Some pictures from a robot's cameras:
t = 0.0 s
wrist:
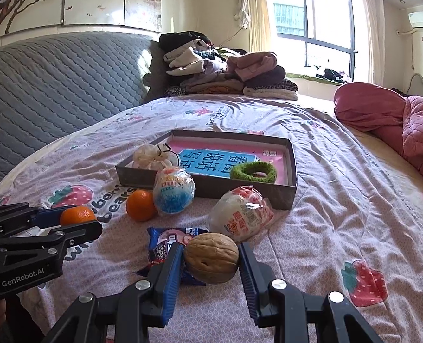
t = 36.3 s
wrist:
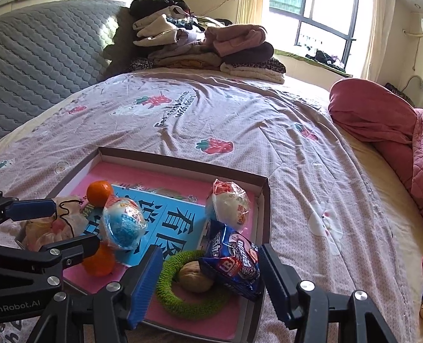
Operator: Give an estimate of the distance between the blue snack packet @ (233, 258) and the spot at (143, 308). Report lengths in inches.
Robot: Around 3.7 in.
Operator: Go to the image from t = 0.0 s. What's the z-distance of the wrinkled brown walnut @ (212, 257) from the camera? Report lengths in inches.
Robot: Roughly 3.9 in.
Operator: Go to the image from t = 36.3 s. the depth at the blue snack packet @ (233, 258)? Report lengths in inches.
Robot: The blue snack packet @ (233, 258) sits about 5.8 in away.
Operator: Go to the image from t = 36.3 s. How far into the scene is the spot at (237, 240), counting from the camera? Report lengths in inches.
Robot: The spot at (237, 240) sits about 6.9 in away.
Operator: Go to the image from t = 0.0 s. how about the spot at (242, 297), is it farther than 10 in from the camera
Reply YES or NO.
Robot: NO
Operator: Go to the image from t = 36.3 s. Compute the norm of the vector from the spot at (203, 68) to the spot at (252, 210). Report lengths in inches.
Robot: Close to 42.3 in.
